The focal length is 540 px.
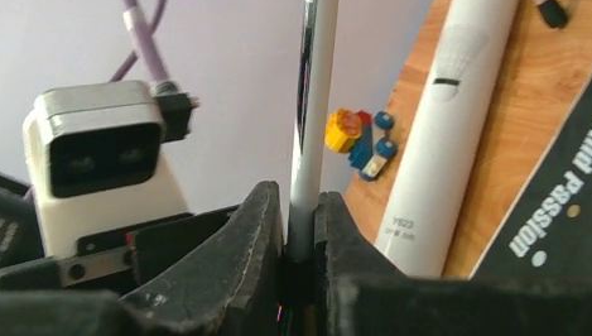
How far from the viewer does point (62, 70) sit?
2.597 ft

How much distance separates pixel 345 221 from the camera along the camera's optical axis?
4.40 inches

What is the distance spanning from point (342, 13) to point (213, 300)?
2.596ft

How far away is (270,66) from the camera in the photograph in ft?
2.71

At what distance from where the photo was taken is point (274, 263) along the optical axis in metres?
0.12

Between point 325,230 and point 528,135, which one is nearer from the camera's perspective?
point 325,230

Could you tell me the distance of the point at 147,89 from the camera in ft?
0.70

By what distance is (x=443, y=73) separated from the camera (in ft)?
1.65

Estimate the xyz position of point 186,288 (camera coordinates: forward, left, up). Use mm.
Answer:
(79, 15, -17)

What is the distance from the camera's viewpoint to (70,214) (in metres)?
0.22

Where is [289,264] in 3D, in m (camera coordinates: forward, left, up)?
(0.122, 0.001, -0.021)

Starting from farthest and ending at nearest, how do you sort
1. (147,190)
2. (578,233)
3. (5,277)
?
(578,233) → (147,190) → (5,277)

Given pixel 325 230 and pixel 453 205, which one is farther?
pixel 453 205

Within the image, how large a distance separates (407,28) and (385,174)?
0.869 ft

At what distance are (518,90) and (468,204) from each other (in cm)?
11.4

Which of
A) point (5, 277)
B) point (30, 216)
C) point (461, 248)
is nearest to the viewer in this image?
point (5, 277)

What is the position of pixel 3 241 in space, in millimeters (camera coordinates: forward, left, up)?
(260, 135, -34)

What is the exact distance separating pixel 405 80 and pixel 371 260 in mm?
720

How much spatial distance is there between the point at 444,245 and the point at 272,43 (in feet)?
1.50

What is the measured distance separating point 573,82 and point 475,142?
110 mm

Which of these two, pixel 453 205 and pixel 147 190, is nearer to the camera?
pixel 147 190

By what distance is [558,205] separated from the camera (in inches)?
14.05

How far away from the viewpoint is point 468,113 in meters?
0.49
